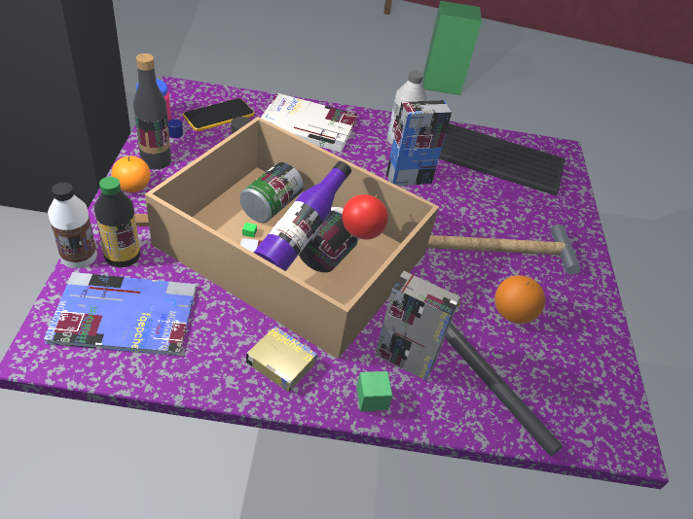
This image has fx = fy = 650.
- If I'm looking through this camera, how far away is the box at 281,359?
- 0.995 m.
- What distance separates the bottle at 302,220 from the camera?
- 1.053 m.
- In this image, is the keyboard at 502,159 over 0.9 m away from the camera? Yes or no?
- Yes.
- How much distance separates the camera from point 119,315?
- 1.031 m.
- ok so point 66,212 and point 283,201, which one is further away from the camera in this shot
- Point 283,201.
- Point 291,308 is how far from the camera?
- 1.028 m.
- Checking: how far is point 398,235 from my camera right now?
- 1.226 m.
